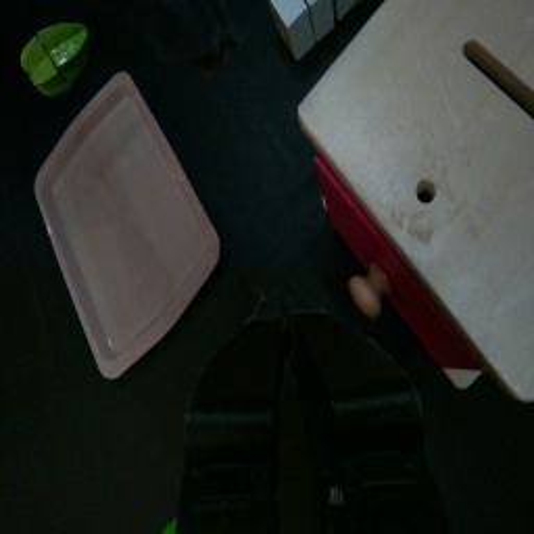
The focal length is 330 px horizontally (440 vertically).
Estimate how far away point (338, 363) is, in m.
0.084
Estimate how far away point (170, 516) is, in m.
0.278
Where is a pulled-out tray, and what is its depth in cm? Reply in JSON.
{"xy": [134, 243], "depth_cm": 34.7}
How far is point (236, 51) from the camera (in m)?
0.358
